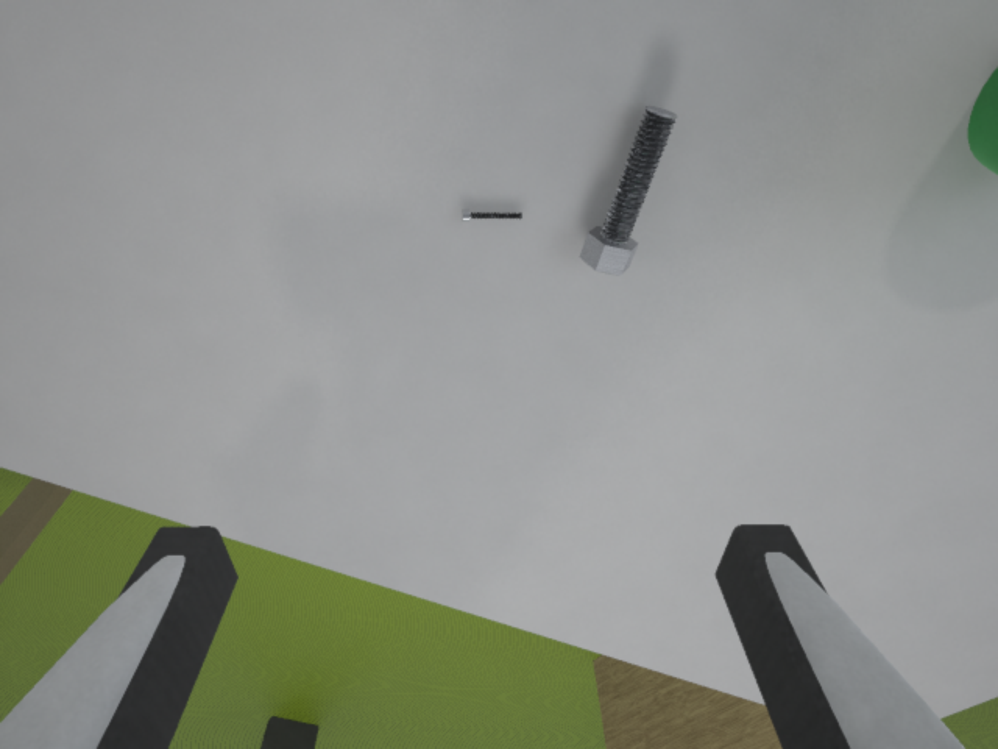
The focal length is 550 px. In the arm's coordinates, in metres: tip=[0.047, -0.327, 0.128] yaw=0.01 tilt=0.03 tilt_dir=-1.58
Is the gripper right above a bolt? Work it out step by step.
Bolt: at (491, 216)
Where the gripper would land: (482, 216)
Offset right in the image: about 0.004 m
Offset up in the image: about 0.002 m
Image right, in the arm's axes = (cos(yaw), sin(yaw)) = (cos(0.01), sin(0.01)) = (1.000, 0.010)
Image up, in the arm's axes = (-sin(yaw), cos(yaw)) = (-0.010, 1.000)
Move = offset right * image right + offset up * image up = 0.004 * (1.000, 0.010) + 0.002 * (-0.010, 1.000) = (0.004, 0.002) m
New position = tip + move = (0.047, -0.327) + (0.004, 0.002) = (0.051, -0.325) m
Length of the move = sqrt(0.004^2 + 0.002^2) = 0.004 m
Lined up (within 0.02 m)? 0.004 < 0.02, so yes
